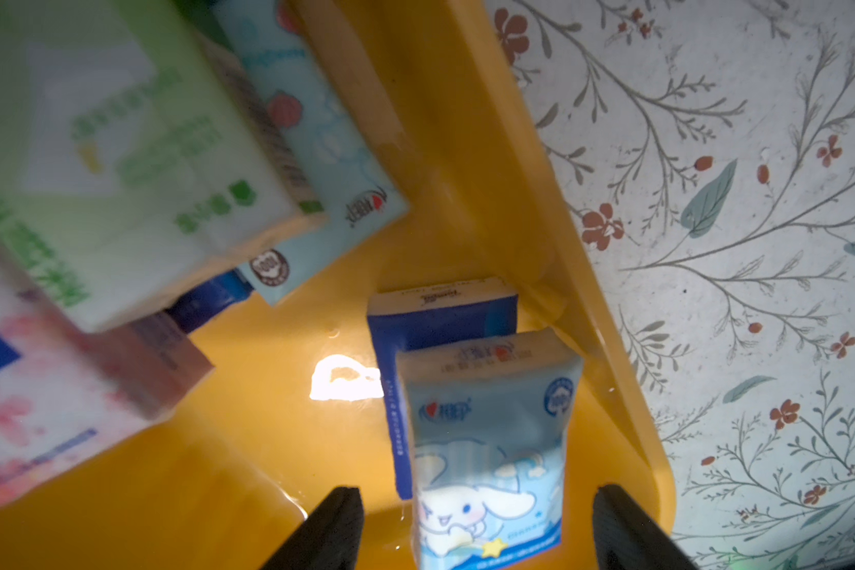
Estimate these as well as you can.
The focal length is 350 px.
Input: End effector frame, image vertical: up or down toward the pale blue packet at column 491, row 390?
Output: up
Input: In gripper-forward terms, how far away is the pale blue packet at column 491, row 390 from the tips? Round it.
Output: about 1 cm
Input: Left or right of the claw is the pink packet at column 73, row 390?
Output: left
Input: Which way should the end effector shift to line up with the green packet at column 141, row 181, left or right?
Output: left
